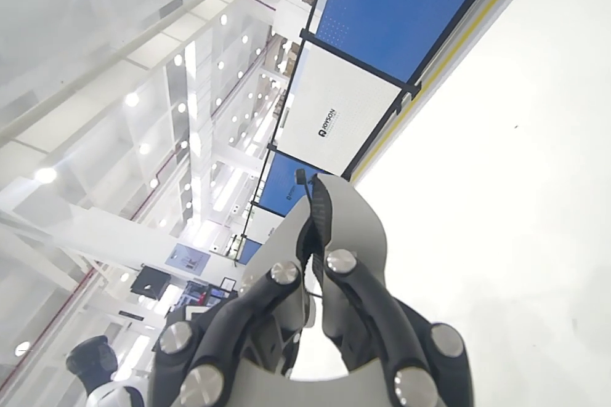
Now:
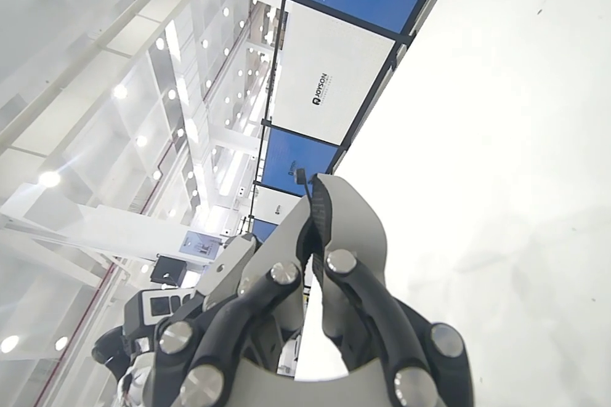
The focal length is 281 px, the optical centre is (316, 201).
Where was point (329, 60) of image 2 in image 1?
[338, 97]
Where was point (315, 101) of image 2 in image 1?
[321, 133]
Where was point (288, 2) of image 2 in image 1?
[307, 43]
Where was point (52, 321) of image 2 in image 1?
[16, 323]
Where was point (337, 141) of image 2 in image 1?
[338, 173]
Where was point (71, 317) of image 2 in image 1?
[38, 321]
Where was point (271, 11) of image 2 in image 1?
[287, 43]
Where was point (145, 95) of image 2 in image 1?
[155, 106]
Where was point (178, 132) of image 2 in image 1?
[182, 143]
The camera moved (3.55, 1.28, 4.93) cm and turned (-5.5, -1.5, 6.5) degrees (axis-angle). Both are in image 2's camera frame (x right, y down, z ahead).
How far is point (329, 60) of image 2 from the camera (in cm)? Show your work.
Same point in image 1: (338, 97)
Lens distortion: small
Without the rotation = (338, 97) rotated by (5.5, 1.5, -6.5) degrees = (332, 63)
Shift in x = 332 - 329 = 3 px, too small to triangulate
Depth by eye ~ 239.8 cm
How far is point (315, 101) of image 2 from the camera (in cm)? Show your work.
Same point in image 1: (321, 133)
Lens distortion: small
Without the rotation = (321, 133) rotated by (5.5, 1.5, -6.5) degrees = (319, 103)
Shift in x = 319 - 315 = 4 px, too small to triangulate
Depth by eye ~ 275.7 cm
